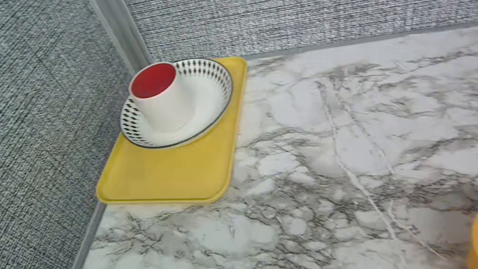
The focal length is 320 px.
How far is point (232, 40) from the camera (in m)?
0.639
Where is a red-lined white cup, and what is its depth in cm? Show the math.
Position in the image: (159, 92)
Endpoints: (144, 68), (182, 126)
Size in pixels = √((182 − 144)² + (126 − 68)²) = 69 px
Real size ≈ 10.7 cm
Depth = focal length × real size ÷ size in pixels = 320 × 10.7 ÷ 69 = 49.6 cm
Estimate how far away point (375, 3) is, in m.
0.552
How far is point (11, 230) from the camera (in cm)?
40.8
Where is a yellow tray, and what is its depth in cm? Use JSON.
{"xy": [184, 175], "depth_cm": 47.1}
